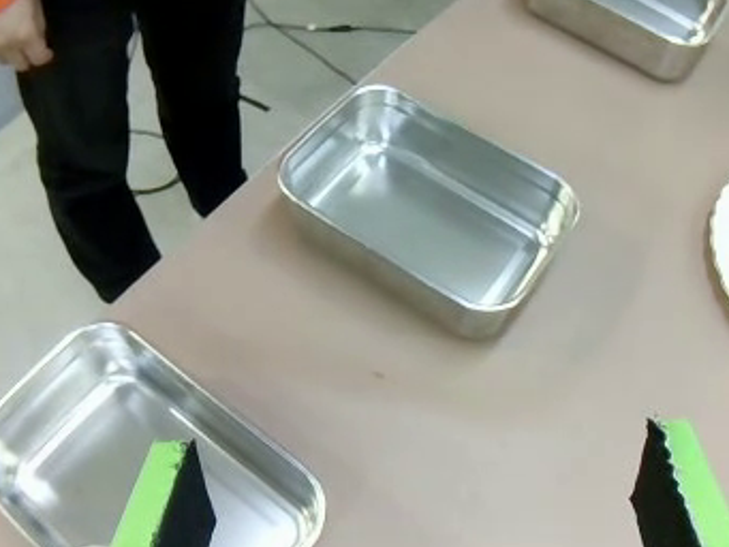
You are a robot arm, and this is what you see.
depth reading for point (582, 483): 0.456 m
lens-to-point (524, 364) distance: 0.500 m
point (471, 80) camera depth: 0.642 m
distance camera to point (347, 3): 2.084 m
